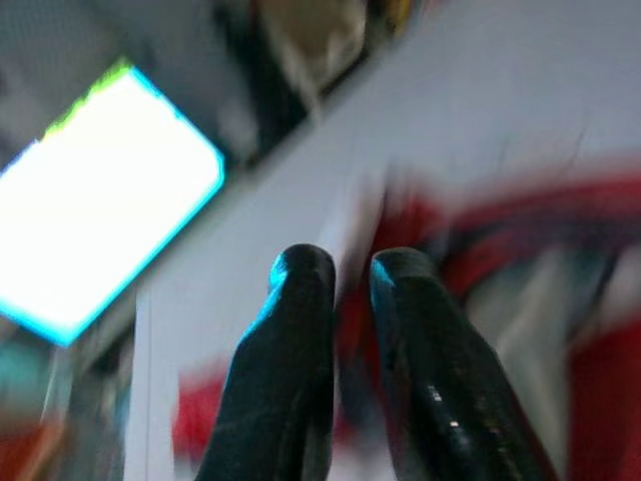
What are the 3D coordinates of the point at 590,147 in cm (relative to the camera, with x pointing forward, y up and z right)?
(25.1, 5.5, 16.4)

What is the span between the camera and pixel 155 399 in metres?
0.397

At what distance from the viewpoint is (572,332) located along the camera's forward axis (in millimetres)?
152

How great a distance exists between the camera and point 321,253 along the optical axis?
0.096m

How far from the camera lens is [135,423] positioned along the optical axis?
1.290 feet

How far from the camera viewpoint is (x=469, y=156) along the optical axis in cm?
32.3

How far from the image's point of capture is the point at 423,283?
0.076m

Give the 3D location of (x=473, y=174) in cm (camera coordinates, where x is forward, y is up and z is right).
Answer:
(30.4, 4.7, 11.1)

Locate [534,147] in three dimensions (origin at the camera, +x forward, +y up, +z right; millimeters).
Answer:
(283, 62, 146)

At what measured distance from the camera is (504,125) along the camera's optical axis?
0.322 metres

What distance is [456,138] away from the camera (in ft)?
1.154

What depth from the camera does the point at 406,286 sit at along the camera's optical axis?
0.247ft
